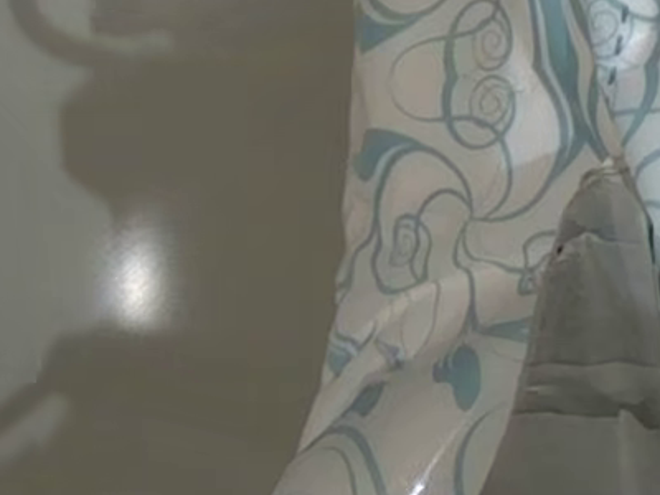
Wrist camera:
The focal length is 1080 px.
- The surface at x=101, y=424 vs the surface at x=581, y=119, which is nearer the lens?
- the surface at x=581, y=119
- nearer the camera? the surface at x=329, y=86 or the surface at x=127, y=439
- the surface at x=329, y=86
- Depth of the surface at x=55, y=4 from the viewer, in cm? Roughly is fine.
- 28 cm
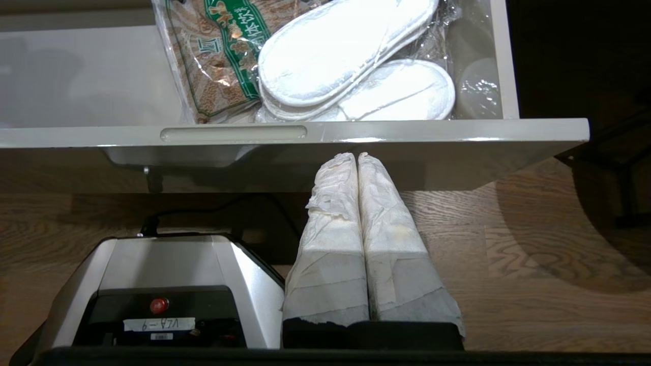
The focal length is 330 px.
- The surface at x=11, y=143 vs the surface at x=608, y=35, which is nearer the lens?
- the surface at x=11, y=143
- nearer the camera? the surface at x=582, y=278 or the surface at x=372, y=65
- the surface at x=372, y=65
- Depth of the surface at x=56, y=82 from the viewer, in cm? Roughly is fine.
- 52 cm
